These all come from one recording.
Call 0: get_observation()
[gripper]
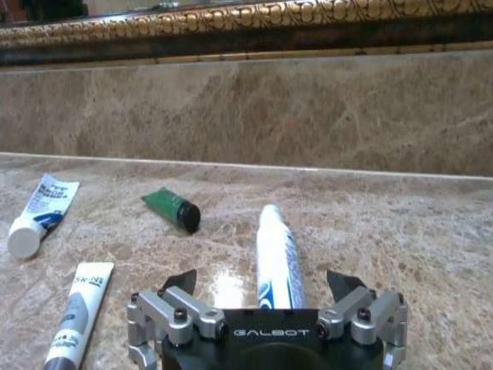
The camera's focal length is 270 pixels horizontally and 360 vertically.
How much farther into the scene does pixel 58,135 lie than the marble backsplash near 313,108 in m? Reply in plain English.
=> Pixel 58,135 is farther from the camera than the marble backsplash near 313,108 by 0.134 metres.
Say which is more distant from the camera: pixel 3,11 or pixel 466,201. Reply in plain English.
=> When pixel 3,11 and pixel 466,201 are compared by camera distance, the farther is pixel 3,11.
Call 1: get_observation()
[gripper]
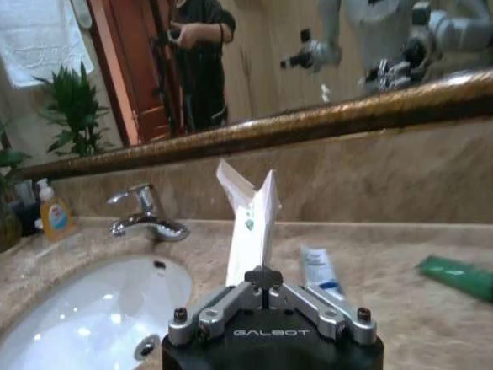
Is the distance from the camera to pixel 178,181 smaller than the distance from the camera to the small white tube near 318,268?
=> No.
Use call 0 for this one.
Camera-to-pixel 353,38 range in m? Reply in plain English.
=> Pixel 353,38 appears at a camera distance of 0.348 metres.
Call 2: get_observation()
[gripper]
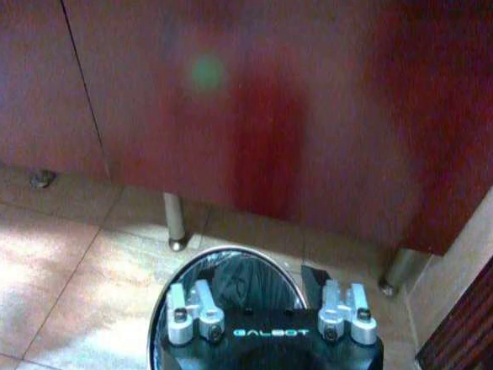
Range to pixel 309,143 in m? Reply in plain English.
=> Relative to the camera, pixel 309,143 sits at a depth of 0.516 metres.
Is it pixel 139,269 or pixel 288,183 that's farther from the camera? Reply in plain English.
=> Of pixel 139,269 and pixel 288,183, the one with the larger depth is pixel 139,269.
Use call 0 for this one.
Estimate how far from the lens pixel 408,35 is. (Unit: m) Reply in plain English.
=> Pixel 408,35 sits 0.331 metres from the camera.
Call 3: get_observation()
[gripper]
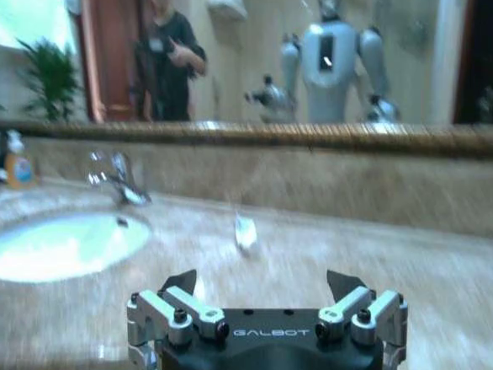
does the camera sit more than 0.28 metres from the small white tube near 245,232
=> Yes.
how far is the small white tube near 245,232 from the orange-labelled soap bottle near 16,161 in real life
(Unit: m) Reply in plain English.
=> A straight line from the orange-labelled soap bottle near 16,161 to the small white tube near 245,232 would be 0.973 metres long.
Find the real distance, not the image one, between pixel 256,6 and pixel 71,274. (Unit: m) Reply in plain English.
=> Taking depth into account, pixel 256,6 and pixel 71,274 are 2.830 metres apart.
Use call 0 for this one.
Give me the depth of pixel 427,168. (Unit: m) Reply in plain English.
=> The distance between the lens and pixel 427,168 is 0.371 metres.
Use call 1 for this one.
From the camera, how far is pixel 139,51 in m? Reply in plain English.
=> Pixel 139,51 sits 2.314 metres from the camera.
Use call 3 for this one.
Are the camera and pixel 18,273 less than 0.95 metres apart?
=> Yes.
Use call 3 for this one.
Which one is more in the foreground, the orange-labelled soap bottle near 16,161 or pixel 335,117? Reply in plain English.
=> Of the orange-labelled soap bottle near 16,161 and pixel 335,117, the camera is closer to the orange-labelled soap bottle near 16,161.
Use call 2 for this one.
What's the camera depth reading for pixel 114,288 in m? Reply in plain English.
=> Measured from the camera, pixel 114,288 is 0.706 metres away.
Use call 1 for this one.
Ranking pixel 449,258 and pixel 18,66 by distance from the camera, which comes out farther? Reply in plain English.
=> Between pixel 449,258 and pixel 18,66, the one lying at greater depth is pixel 18,66.
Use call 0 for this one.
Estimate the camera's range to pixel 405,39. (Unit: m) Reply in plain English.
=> Looking through the camera, pixel 405,39 is about 0.333 metres away.
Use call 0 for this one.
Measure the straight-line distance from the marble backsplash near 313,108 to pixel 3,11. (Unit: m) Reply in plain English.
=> The marble backsplash near 313,108 and pixel 3,11 are 1.662 metres apart.
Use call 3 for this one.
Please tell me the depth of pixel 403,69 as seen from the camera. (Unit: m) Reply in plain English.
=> The camera sees pixel 403,69 at a depth of 2.624 metres.
